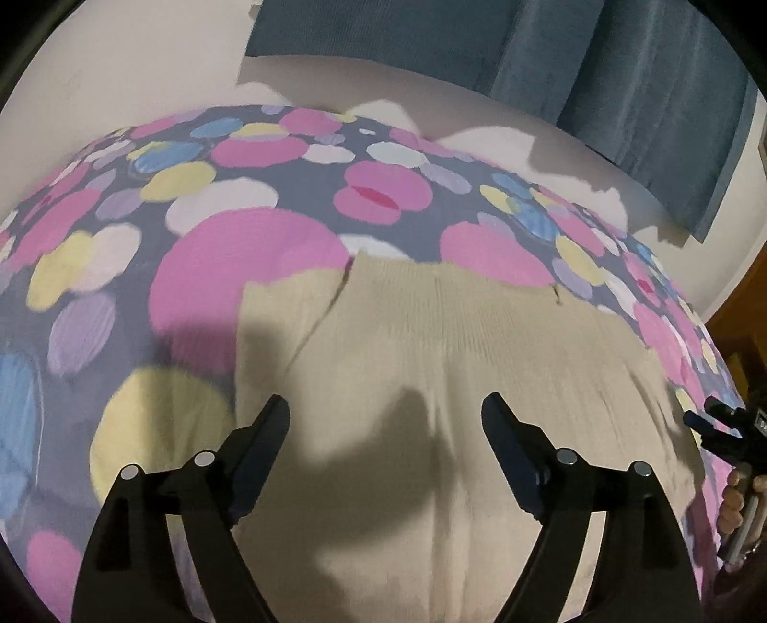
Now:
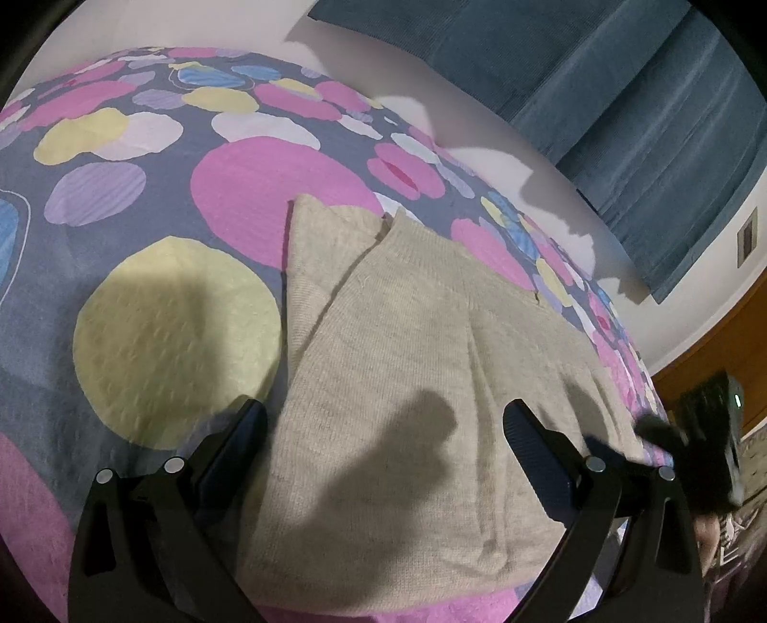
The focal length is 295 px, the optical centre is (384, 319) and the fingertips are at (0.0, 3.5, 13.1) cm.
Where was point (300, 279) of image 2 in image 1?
[246, 384]
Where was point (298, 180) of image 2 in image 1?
[253, 256]
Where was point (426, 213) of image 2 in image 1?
[408, 235]
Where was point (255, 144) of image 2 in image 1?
[207, 229]
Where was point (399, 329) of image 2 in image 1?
[352, 416]
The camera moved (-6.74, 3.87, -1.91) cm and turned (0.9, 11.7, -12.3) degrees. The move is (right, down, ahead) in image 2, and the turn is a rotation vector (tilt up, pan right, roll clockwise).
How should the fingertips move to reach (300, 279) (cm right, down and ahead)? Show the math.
In image 1: (246, 384)
Lens distortion: too large to triangulate
Estimated depth ≈ 14.0 cm
Right of the camera ≈ -4.1 cm
Down from the camera ≈ -2.0 cm
Offset = (right, down, depth) − fingertips = (-4.1, -2.0, 14.0) − (0.0, 3.5, 13.1) = (-4.1, -5.5, 0.9) cm
Between the fingers? no
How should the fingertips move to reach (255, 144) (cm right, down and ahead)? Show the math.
In image 1: (207, 229)
Lens distortion: large, but it mostly cancels out here
Corrected for the turn = (207, 229) rotated by (-0.9, -11.7, 12.3) degrees = (143, 173)
Shift in x = 143 − 255 = -112 px
Pixels from centre = 143 − 384 = -241 px
Depth = (focal length × move right − pixels from centre × move ahead) / shift = (295 × (-6.74) − (-241) × (-1.91)) / (-112) = (-1988.3 − 460.31) / (-112) = -2448.61 / (-112) = 21.9 cm
Right of the camera ≈ -12.0 cm
Down from the camera ≈ -16.2 cm
Offset = (right, down, depth) − fingertips = (-12.0, -16.2, 21.9) − (0.0, 3.5, 13.1) = (-12.0, -19.7, 8.8) cm
Between the fingers? no
